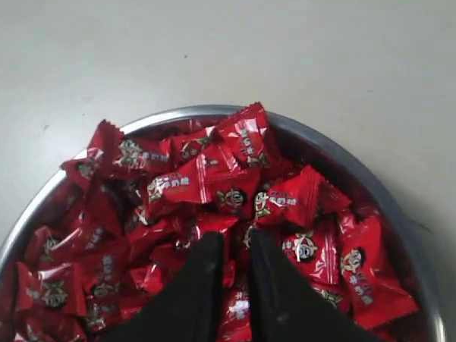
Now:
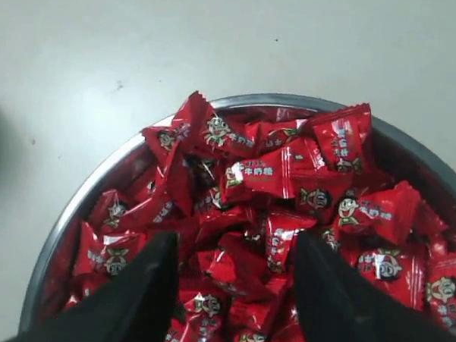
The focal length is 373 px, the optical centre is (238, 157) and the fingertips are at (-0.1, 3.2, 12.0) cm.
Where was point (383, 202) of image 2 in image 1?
[289, 189]
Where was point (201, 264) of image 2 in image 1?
[136, 281]
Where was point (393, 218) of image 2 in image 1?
[298, 203]
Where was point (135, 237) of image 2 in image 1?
[70, 267]
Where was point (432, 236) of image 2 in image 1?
[341, 212]
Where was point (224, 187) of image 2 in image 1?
[148, 204]
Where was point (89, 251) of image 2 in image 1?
[27, 288]
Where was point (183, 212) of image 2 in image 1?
[114, 235]
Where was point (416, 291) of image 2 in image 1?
[332, 267]
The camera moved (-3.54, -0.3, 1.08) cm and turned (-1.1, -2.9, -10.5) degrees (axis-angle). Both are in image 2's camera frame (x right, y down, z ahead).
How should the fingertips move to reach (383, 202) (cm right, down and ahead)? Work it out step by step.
Same point in image 1: (289, 189)
Lens distortion: small
Corrected for the turn = (289, 189) rotated by (1.1, 2.9, 10.5) degrees = (302, 193)
Disparity in x = 302 - 383 = -81 px
Pixels from centre = 302 - 238 = 64 px
Depth = (focal length * move right - pixels from centre * move ahead) / disparity = (373 * (-3.54) - 64 * 1.08) / (-81) = (-1320.42 - 69.12) / (-81) = -1389.54 / (-81) = 17.2 cm
Right of the camera = (x - centre x) * depth / focal length = (383 - 238) * 17.2 / 373 = 6.7 cm
Down from the camera = (y - centre y) * depth / focal length = (202 - 157) * 17.2 / 373 = 2.1 cm
From the fingertips = (right, down, depth) - fingertips = (6.7, 2.1, 17.2) - (-0.1, 3.2, 12.0) = (6.8, -1.1, 5.2) cm
If I closed now, would that point be between the fingertips? no
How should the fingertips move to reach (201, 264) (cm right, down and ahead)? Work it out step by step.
Same point in image 1: (136, 281)
Lens distortion: small
Corrected for the turn = (136, 281) rotated by (1.1, 2.9, 10.5) degrees = (137, 253)
Disparity in x = 137 - 201 = -64 px
Pixels from centre = 137 - 238 = -101 px
Depth = (focal length * move right - pixels from centre * move ahead) / disparity = (373 * (-3.54) - (-101) * 1.08) / (-64) = (-1320.42 - (-109.08)) / (-64) = -1211.34 / (-64) = 18.9 cm
Right of the camera = (x - centre x) * depth / focal length = (201 - 238) * 18.9 / 373 = -1.9 cm
Down from the camera = (y - centre y) * depth / focal length = (264 - 157) * 18.9 / 373 = 5.4 cm
From the fingertips = (right, down, depth) - fingertips = (-1.9, 5.4, 18.9) - (-0.1, 3.2, 12.0) = (-1.8, 2.2, 6.9) cm
If I closed now, would that point be between the fingertips? no
